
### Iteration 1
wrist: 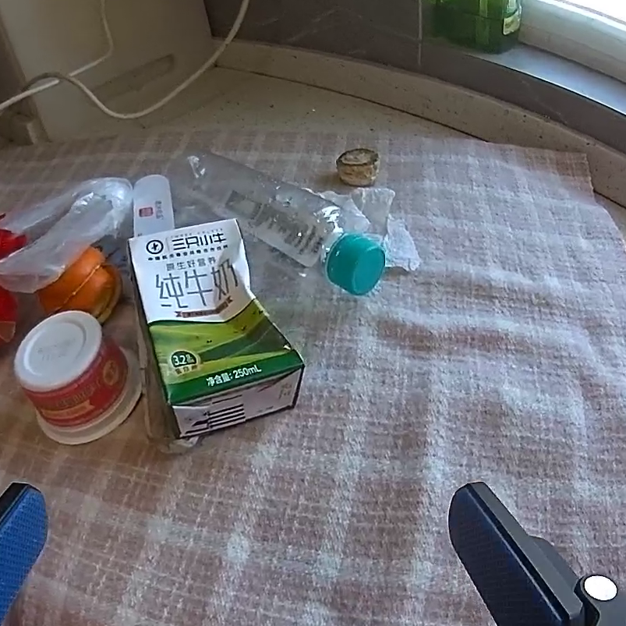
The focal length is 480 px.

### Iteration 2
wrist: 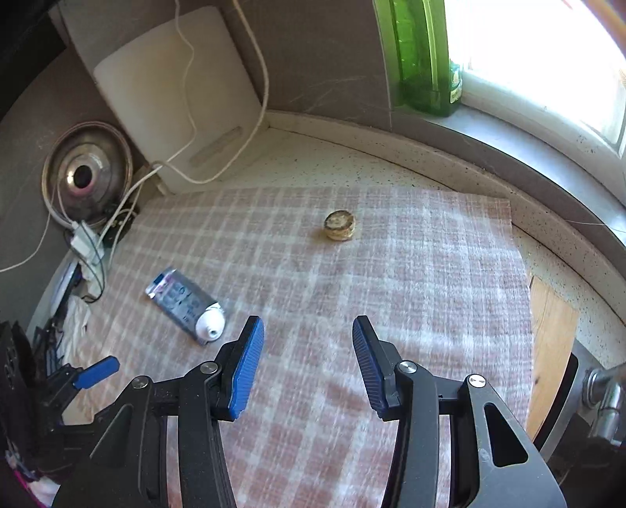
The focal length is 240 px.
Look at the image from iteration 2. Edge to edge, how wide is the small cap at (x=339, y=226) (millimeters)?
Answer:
35 mm
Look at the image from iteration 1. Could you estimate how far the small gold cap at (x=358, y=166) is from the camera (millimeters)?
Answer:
356 mm
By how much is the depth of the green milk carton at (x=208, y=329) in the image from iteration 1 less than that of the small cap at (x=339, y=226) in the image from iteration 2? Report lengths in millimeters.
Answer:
35 mm
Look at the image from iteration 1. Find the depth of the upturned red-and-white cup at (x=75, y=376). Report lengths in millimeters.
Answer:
233 mm
